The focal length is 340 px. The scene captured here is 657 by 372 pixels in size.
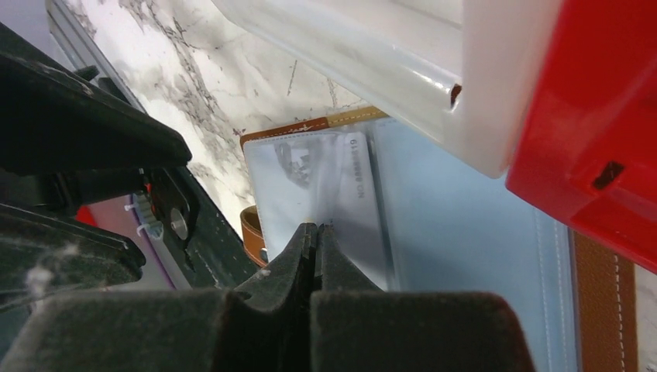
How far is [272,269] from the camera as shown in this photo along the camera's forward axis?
9.2 cm

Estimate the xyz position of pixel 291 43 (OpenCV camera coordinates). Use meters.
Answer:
(-0.013, -0.048, 0.112)

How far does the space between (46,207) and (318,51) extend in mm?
255

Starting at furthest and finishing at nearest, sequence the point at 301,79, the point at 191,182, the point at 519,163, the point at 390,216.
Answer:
the point at 191,182
the point at 301,79
the point at 390,216
the point at 519,163

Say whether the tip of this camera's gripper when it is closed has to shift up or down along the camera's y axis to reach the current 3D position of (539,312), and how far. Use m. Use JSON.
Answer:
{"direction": "down", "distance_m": 0.022}

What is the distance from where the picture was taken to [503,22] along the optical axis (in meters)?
0.038

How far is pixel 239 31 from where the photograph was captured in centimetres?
18.3

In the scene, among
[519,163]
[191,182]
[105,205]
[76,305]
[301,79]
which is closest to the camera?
[76,305]

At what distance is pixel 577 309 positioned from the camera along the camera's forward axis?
100mm

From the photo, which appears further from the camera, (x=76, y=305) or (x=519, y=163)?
(x=519, y=163)

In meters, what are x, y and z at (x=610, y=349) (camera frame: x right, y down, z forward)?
(0.083, 0.048, 0.098)

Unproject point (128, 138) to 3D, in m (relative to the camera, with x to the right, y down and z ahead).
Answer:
(-0.069, -0.017, 0.114)

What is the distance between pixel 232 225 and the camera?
250 millimetres

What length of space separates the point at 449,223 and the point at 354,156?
4.5 cm

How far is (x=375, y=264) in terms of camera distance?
0.146 metres

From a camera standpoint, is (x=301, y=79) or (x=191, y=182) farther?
(x=191, y=182)

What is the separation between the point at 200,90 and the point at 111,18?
16.1 centimetres

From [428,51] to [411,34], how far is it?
0.012 m

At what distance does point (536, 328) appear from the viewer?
0.110 meters

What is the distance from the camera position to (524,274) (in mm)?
108

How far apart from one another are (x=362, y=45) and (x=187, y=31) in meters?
0.183

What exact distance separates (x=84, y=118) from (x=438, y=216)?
125 millimetres

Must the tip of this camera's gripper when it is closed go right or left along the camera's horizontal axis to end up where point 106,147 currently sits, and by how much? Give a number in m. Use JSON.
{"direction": "left", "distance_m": 0.073}

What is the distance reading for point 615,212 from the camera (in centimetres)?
5.9

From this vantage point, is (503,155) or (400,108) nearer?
(503,155)

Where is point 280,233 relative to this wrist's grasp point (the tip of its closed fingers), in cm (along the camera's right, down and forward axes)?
(-1.8, 0.3, 1.1)

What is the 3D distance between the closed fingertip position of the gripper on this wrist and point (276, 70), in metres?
0.085
